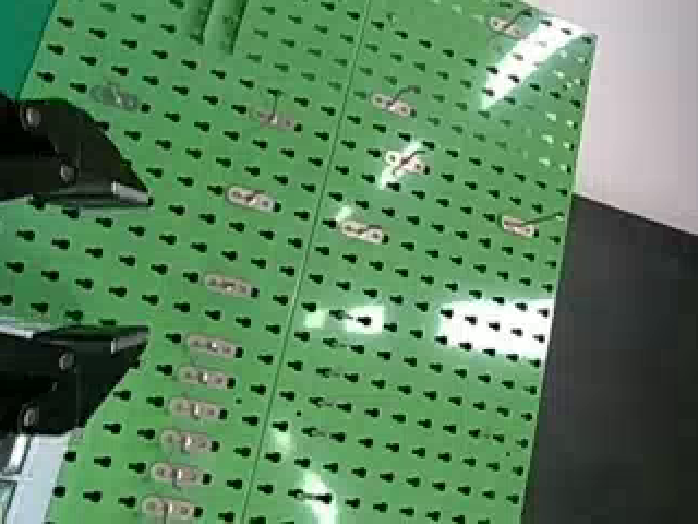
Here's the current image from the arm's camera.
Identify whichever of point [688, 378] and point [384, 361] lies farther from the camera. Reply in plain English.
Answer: Between point [688, 378] and point [384, 361], the one lying at greater depth is point [688, 378].
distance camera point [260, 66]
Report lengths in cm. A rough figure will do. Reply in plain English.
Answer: Point [260, 66] appears at a camera distance of 82 centimetres.
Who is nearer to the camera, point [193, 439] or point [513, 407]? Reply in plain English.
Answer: Of point [193, 439] and point [513, 407], the lower depth value goes to point [193, 439].
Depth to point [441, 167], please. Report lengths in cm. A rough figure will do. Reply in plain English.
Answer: Seen from the camera, point [441, 167] lies at a depth of 89 centimetres.
